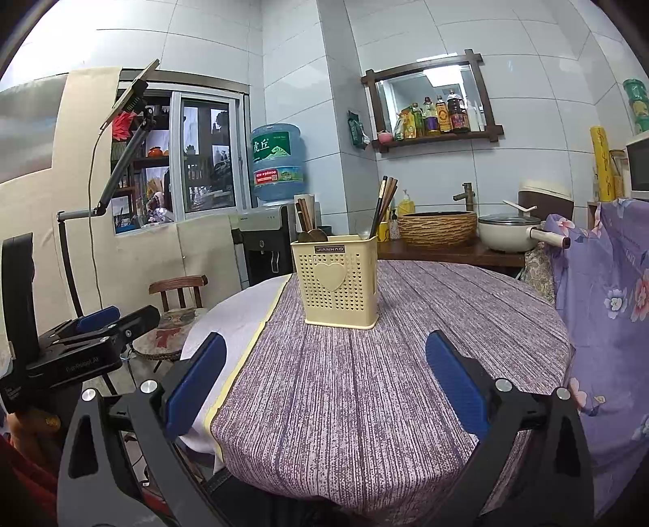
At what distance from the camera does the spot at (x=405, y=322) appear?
41.7 centimeters
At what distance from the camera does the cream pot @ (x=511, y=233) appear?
70.2 centimeters
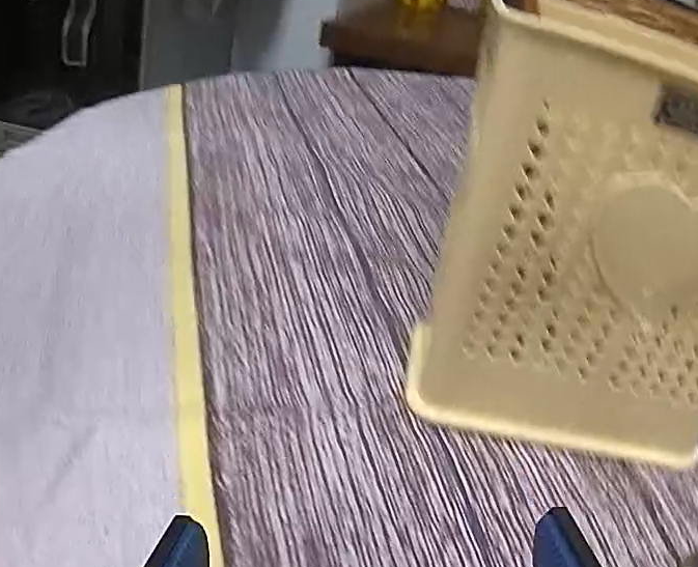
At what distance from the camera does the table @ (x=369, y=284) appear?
31.3 centimeters
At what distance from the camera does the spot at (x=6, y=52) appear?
80.0 centimeters
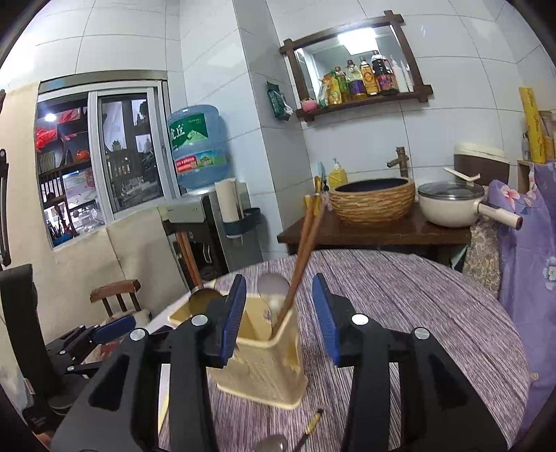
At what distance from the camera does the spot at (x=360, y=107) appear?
95.4 centimeters
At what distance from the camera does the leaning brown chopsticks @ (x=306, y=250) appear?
19.8 centimeters
